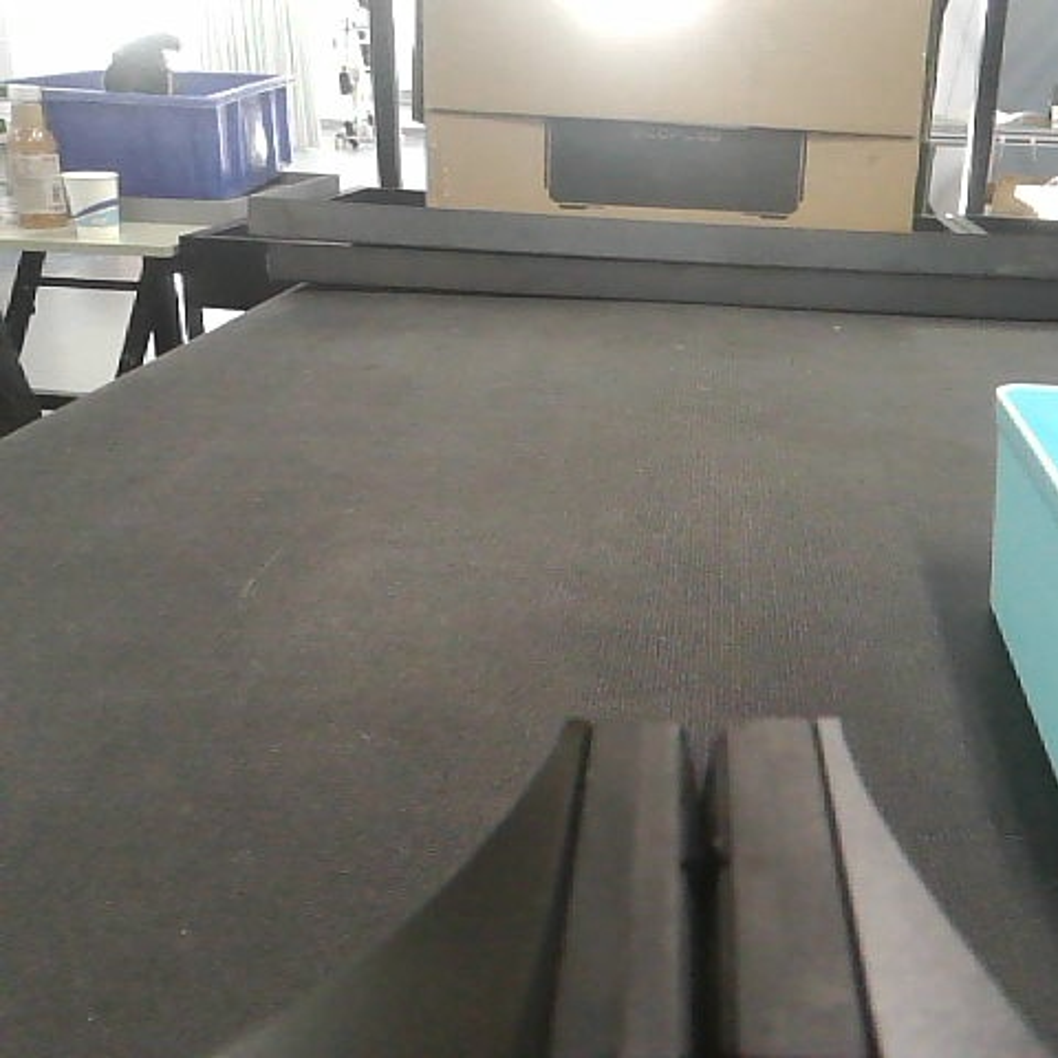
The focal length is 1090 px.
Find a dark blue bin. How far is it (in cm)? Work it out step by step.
Location: (166, 122)
Endpoints: (152, 93), (152, 199)
Size in pixels = 199 - 93 = 106 px
Real size ~ 13.7 cm
Depth = focal length * real size / size in pixels = 1090 * 13.7 / 106 = 140.9 cm
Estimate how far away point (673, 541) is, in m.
0.534
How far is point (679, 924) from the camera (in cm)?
8.0
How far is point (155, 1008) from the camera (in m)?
0.272
